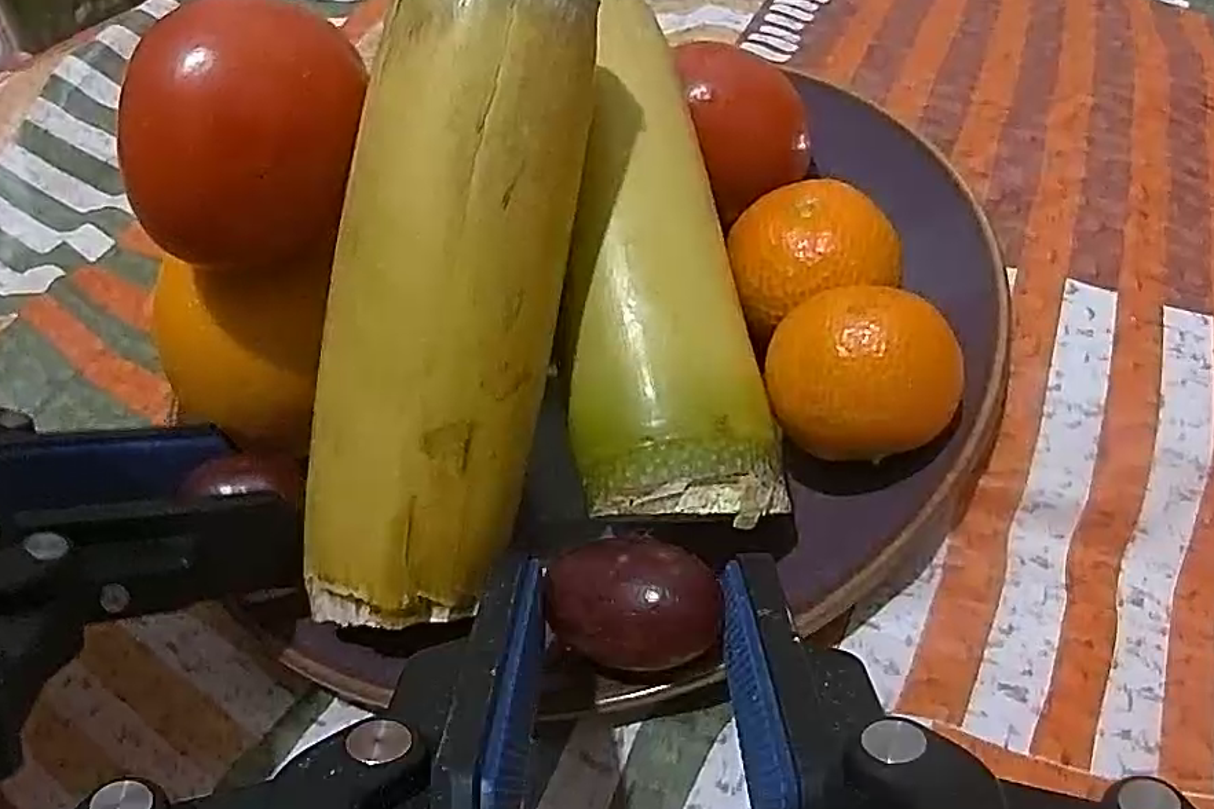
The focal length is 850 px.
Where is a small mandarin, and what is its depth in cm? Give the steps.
Location: (866, 368)
Endpoints: (764, 372), (964, 372)
Size in the image = 964 − 764 = 200 px
True size ≈ 3.4 cm
Depth = focal length × true size ÷ size in the image = 850 × 3.4 ÷ 200 = 14.4 cm
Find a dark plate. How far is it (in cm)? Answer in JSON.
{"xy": [858, 530], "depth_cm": 13.7}
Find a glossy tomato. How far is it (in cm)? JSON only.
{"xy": [238, 95], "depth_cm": 11.9}
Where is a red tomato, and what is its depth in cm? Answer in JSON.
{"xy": [752, 125], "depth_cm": 18.6}
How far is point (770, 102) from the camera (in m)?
0.188
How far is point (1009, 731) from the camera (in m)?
0.118
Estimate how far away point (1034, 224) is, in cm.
18.2
